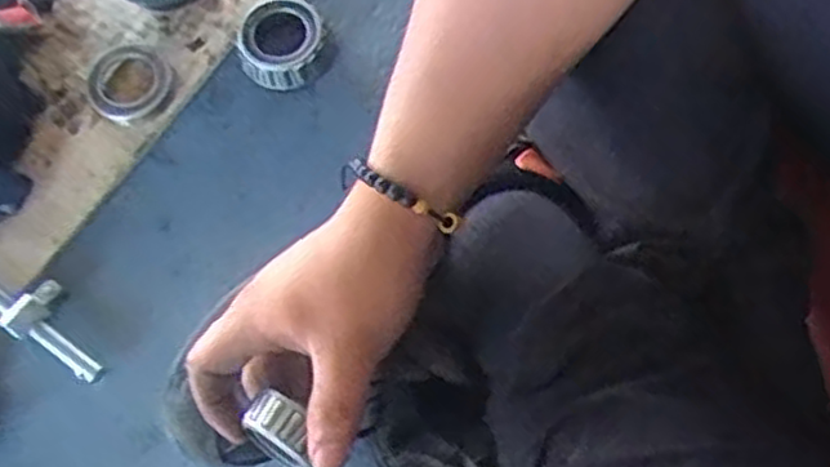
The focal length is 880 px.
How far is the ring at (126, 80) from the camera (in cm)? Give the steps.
Edge pixels: (86, 84), (176, 84)
Real span: about 6.6 cm
Span in pixels = 176 - 86 = 90 px
Depth = focal length * real span / span in pixels = 880 * 6.6 / 90 = 64.5 cm
